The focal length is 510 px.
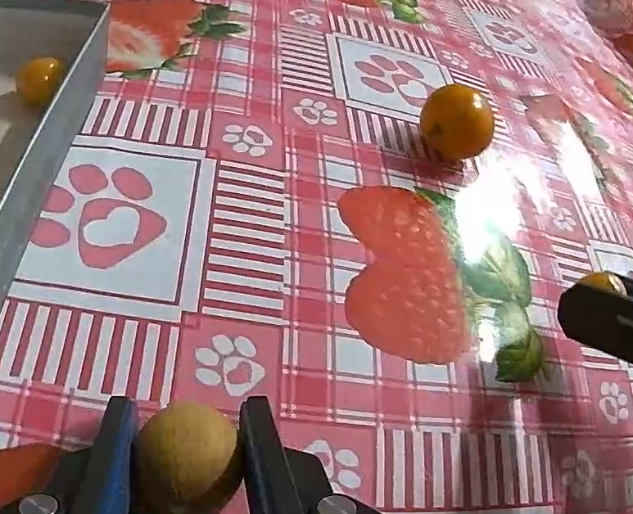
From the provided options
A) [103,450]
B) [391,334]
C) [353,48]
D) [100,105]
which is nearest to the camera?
[103,450]

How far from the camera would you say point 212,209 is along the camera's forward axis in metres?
0.169

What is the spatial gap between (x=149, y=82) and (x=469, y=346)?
0.549ft

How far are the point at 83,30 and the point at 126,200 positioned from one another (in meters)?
0.082

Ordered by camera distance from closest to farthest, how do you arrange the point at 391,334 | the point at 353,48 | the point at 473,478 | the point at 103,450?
the point at 103,450 < the point at 473,478 < the point at 391,334 < the point at 353,48

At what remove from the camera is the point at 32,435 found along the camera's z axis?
0.109 meters

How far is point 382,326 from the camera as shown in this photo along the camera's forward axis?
16.3 cm

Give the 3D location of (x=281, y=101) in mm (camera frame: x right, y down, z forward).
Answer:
(-14, -69, 218)

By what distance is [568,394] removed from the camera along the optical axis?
17.3cm

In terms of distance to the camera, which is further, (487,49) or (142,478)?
(487,49)

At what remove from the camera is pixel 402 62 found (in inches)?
10.80

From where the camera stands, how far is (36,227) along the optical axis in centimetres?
14.4

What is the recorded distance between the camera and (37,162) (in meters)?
0.128

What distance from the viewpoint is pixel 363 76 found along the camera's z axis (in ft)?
0.826

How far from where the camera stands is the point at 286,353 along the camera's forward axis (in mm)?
146

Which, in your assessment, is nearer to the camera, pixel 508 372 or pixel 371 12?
pixel 508 372

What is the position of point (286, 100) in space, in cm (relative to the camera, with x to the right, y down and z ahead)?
(-1.1, -7.0, 21.9)

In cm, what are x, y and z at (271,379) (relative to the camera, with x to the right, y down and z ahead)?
(-1.2, 3.5, 14.0)

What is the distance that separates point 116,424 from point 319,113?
0.541 feet

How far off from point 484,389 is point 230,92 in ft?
0.515

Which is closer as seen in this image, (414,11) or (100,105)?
(100,105)

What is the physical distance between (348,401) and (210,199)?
0.271 ft

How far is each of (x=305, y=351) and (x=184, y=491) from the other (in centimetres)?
6.2
